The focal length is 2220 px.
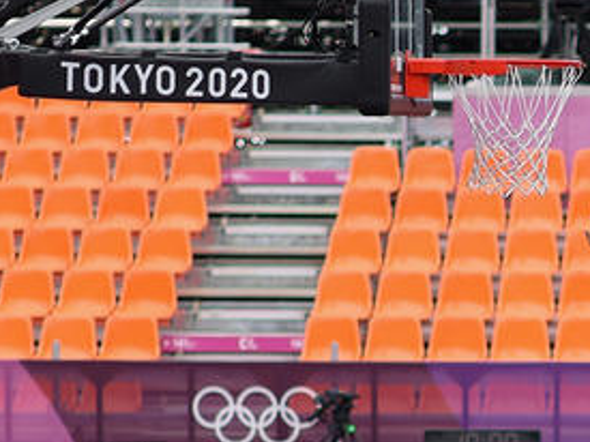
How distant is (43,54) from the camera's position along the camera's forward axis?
392 inches

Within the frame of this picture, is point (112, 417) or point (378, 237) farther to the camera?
point (378, 237)

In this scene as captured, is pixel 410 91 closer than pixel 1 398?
Yes

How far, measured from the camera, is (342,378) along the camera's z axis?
17540 millimetres

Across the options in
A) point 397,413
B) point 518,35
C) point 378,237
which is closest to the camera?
point 397,413

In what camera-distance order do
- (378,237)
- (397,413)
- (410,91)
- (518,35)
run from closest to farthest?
1. (410,91)
2. (397,413)
3. (378,237)
4. (518,35)

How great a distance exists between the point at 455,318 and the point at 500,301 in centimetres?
61

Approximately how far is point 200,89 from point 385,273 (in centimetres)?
1039

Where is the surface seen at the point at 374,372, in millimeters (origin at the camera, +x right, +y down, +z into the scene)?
(627, 1196, 17549)

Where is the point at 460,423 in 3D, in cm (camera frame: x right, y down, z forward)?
(130, 159, 1739)

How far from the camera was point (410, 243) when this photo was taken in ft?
68.3

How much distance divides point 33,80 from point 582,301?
35.2ft

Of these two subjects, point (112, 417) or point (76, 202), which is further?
point (76, 202)

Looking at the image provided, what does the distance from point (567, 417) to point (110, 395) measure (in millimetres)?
3609

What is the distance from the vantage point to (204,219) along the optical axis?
72.4ft

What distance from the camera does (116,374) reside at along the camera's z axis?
17618 millimetres

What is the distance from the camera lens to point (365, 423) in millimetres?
17598

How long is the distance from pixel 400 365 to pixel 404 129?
6428 millimetres

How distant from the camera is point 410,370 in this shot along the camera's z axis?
17493mm

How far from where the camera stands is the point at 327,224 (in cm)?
2263

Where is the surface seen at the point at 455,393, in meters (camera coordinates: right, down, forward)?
(1.27, 1.36, 17.43)

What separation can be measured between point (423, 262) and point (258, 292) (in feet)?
5.74

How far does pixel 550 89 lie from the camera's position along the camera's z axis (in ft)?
57.2
